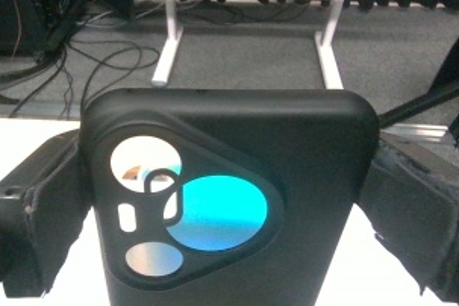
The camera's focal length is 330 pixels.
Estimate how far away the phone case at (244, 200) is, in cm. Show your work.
Actual size ≈ 7.0 cm
Edge pixels: (94, 200), (355, 200)
Size in the image = 355 - 94 = 261 px
Distance from the camera = focal length × actual size / size in the image = 330 × 7.0 / 261 = 8.9 cm
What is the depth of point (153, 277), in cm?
9.8
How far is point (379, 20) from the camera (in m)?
1.831
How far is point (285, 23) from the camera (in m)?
1.826
